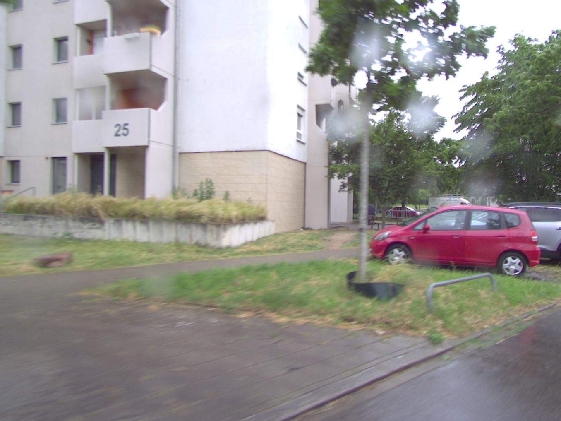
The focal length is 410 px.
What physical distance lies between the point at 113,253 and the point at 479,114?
24841 mm

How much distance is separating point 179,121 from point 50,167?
700cm

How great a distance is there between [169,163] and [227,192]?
2514 millimetres

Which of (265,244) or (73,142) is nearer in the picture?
(265,244)

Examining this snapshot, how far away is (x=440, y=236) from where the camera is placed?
925 centimetres

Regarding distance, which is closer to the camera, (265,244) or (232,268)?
(232,268)

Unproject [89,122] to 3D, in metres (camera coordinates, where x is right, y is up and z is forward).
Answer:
(-7.89, 3.50, 17.27)

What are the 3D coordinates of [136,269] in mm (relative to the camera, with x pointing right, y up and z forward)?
(-2858, -1135, 8298)

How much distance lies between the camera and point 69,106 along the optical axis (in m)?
18.4

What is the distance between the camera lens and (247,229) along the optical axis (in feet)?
42.3

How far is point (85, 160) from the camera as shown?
1817 cm

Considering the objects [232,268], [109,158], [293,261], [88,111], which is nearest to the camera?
[232,268]

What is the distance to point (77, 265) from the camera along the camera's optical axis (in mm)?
8256

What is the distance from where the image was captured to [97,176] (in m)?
18.4

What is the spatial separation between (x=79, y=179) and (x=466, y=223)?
15619 millimetres

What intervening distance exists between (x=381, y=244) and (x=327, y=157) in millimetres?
9891

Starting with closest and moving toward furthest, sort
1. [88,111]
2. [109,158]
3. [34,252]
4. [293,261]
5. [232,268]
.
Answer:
[232,268] < [293,261] < [34,252] < [109,158] < [88,111]

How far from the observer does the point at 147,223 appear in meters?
12.5

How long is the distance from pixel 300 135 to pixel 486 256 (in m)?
11.7

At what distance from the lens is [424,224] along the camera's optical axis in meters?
9.45

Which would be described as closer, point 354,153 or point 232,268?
point 232,268

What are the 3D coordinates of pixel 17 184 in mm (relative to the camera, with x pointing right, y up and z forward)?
(-12350, 1195, 19688)

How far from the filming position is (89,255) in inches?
373
